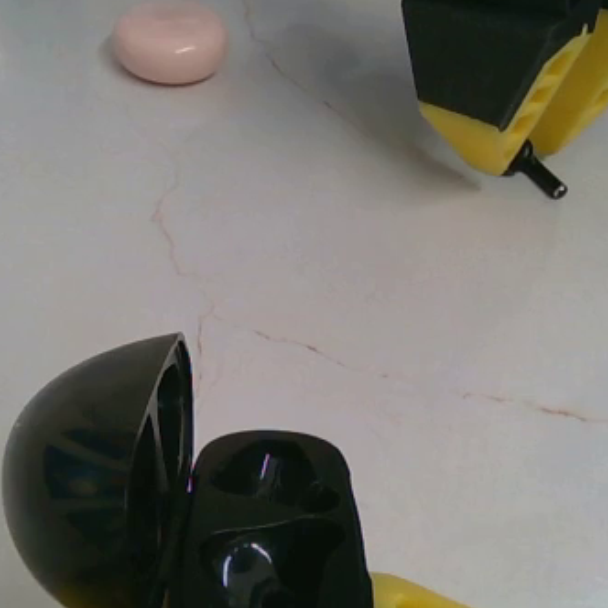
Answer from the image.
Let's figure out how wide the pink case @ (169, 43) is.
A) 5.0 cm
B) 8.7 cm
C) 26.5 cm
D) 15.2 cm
A) 5.0 cm

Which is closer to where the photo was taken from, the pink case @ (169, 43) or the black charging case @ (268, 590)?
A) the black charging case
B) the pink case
A) the black charging case

